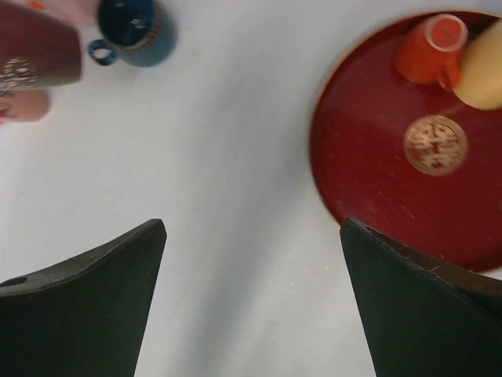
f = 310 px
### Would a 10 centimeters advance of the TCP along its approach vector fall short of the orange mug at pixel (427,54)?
Yes.

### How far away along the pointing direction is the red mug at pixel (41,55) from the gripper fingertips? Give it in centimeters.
That'd be 13.4 centimeters.

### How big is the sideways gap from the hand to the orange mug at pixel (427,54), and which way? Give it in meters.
0.185 meters to the right, roughly.

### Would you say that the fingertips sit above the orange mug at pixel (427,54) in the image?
No.

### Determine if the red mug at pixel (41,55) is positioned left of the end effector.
Yes.

